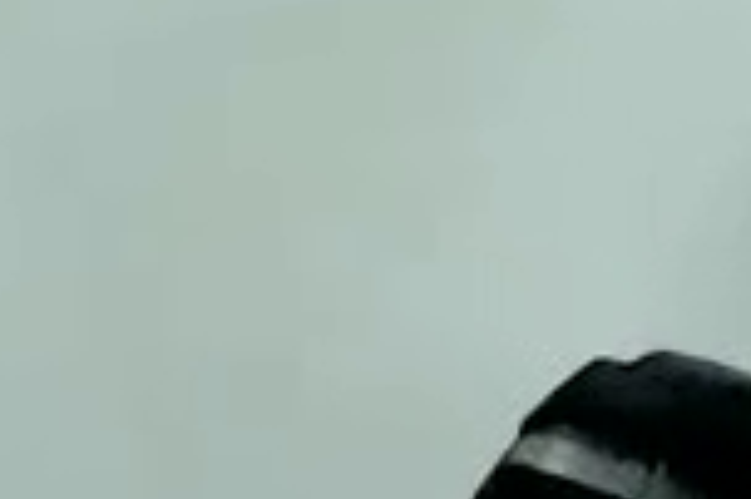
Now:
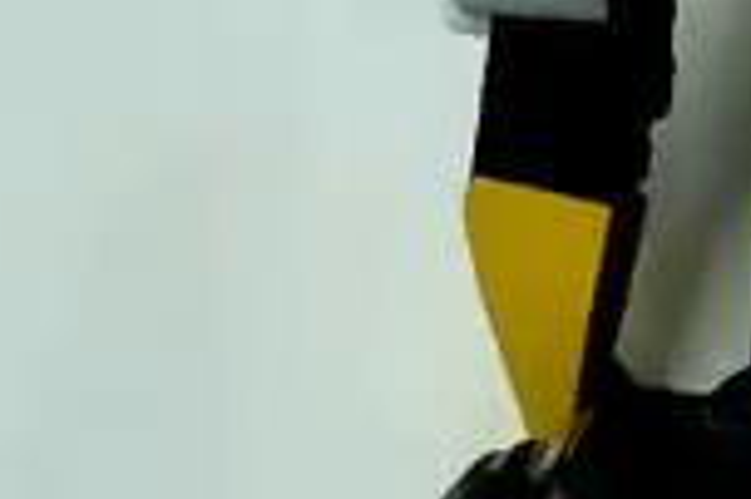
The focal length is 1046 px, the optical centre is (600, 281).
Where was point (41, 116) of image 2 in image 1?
[312, 144]
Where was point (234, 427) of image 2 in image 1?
[419, 383]
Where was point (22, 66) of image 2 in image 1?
[301, 105]
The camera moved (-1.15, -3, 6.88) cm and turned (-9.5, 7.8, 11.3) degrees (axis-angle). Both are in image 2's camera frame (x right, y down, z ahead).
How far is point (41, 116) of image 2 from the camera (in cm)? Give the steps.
Match in image 1: (312, 144)
Lens distortion: too large to triangulate
Estimated depth: about 20.6 cm
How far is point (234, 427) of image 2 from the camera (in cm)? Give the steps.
Match in image 1: (419, 383)
Lens distortion: too large to triangulate
Estimated depth: about 17.3 cm
